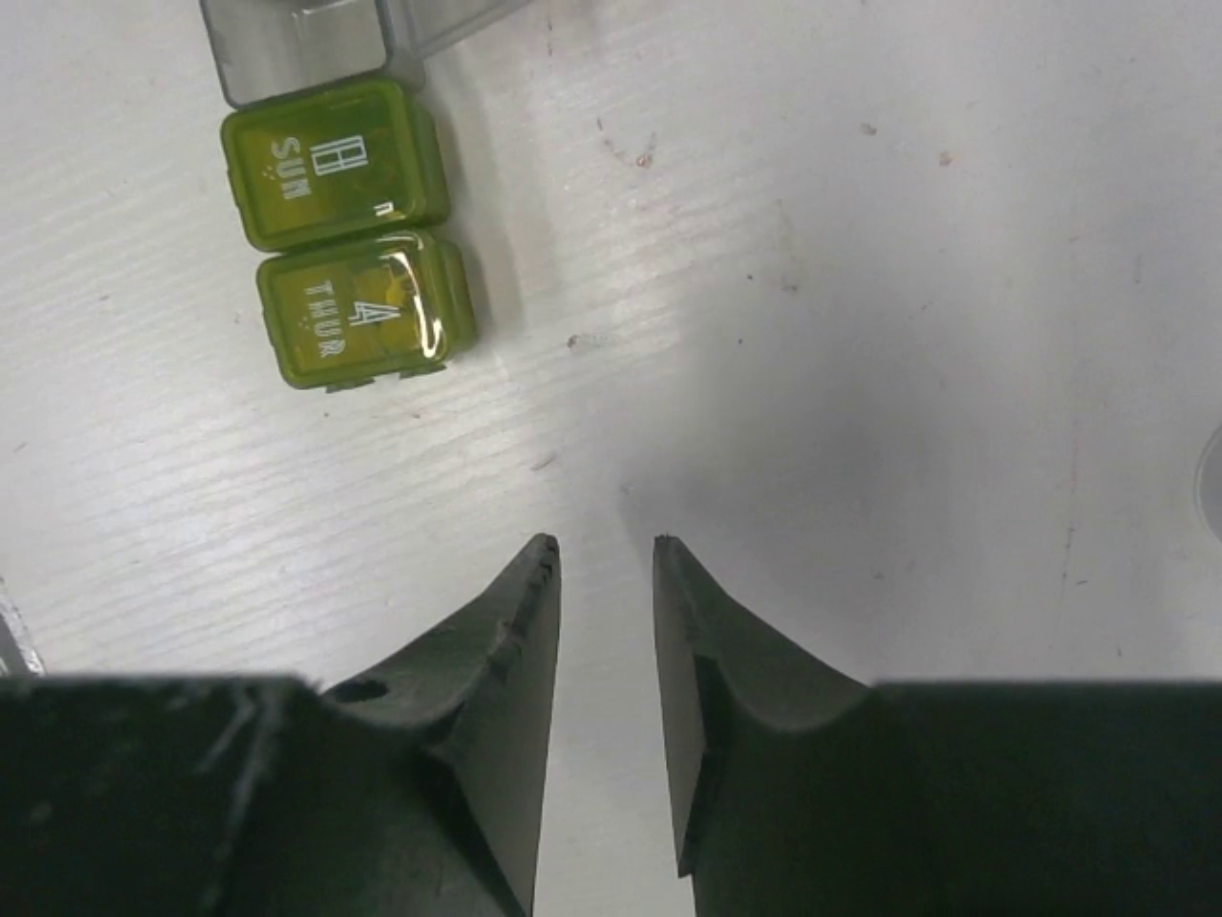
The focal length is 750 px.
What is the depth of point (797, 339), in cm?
16.5
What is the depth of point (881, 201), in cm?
15.7
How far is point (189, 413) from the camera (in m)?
0.193
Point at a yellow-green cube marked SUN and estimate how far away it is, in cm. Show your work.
Pixel: (340, 161)
Edge pixels: (233, 185), (435, 144)
Size in pixels = sqrt((435 - 233)^2 + (185 - 144)^2) = 206 px
Real size: about 4.3 cm
Depth = focal length * real size / size in pixels = 750 * 4.3 / 206 = 15.7 cm
